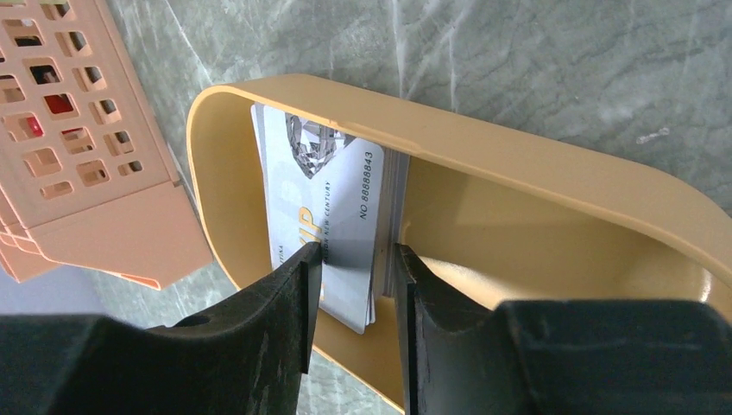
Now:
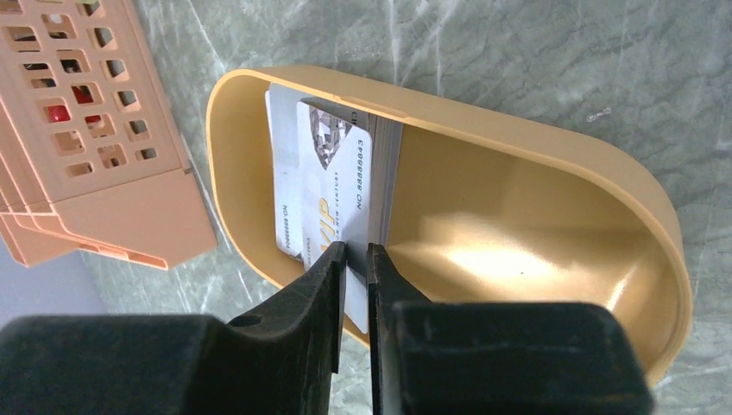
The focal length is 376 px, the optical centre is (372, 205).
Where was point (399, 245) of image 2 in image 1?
hidden
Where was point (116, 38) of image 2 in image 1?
[90, 42]
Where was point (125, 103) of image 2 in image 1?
[107, 111]
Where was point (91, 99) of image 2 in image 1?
[66, 111]
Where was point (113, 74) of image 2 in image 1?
[92, 81]
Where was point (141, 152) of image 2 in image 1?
[127, 165]
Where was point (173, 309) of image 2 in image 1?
[172, 319]
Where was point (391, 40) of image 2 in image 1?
[395, 44]
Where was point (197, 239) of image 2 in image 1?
[191, 254]
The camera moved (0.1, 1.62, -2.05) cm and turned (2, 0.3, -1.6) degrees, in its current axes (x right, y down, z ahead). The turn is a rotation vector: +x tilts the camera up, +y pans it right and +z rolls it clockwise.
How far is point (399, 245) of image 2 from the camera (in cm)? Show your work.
Match in image 1: hidden, so can't triangulate
Estimated depth ≈ 18.4 cm
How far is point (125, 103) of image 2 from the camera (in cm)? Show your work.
Match in image 1: (107, 111)
Lens distortion: small
Corrected for the turn = (107, 111) rotated by (-2, -0.3, 1.6) degrees = (109, 117)
Disparity in x = 109 - 125 = -16 px
Pixels from centre = 109 - 372 = -263 px
Depth = (focal length · move right - pixels from centre · move ahead) / disparity = (376 · 0.1 - (-263) · (-2.05)) / (-16) = (37.6 - 539.15) / (-16) = -501.55 / (-16) = 31.3 cm
